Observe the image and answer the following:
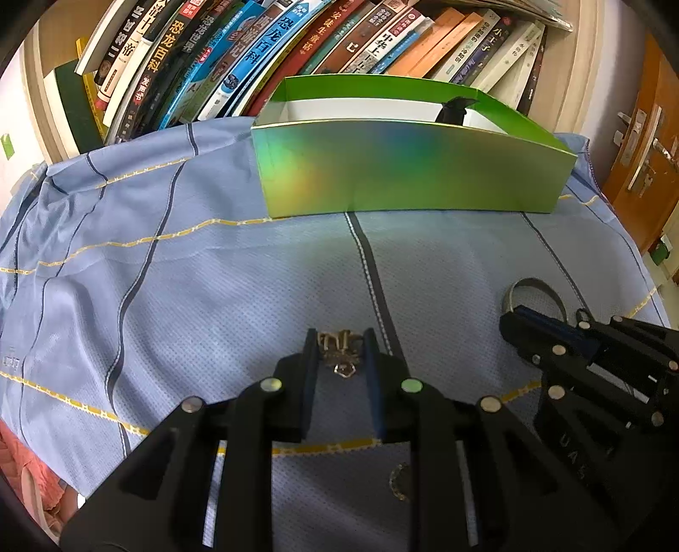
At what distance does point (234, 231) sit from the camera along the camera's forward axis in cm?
18.1

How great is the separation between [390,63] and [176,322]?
0.37 metres

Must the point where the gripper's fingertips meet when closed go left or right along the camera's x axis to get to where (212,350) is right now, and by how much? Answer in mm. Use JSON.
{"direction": "left", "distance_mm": 68}

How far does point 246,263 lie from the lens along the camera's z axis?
0.16 metres

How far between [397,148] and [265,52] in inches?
9.70

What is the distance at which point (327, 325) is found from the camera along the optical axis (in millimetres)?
136

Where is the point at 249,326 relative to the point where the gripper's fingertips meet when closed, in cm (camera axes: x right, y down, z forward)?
(-4.9, -0.4, 0.4)

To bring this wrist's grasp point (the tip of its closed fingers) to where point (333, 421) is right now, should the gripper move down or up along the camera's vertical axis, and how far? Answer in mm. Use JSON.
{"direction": "down", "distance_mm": 34}

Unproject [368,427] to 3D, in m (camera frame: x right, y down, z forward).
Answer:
(0.013, 0.072, 0.103)

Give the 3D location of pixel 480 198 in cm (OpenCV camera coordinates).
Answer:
(11.5, -5.9, 18.6)

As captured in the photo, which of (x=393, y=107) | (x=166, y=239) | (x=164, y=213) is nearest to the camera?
(x=166, y=239)

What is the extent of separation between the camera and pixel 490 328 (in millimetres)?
133

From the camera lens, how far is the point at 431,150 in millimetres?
151

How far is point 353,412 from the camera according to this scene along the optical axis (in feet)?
0.35

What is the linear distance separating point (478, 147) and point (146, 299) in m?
0.25

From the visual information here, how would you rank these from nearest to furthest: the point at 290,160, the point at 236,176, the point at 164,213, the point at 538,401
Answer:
the point at 538,401
the point at 290,160
the point at 164,213
the point at 236,176

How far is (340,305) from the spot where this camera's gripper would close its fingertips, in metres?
0.02

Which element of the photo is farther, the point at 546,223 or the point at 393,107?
the point at 393,107

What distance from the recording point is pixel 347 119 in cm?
13.4

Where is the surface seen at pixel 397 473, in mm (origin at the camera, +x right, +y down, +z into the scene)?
(26, 91, 88)

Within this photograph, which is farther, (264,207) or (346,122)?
(264,207)

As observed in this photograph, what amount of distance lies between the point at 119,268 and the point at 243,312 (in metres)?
0.13

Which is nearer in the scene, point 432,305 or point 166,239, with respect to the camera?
point 432,305

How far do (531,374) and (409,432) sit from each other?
4.04 inches

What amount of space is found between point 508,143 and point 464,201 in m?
0.06

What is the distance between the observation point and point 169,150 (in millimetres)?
263

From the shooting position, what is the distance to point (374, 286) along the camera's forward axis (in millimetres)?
151
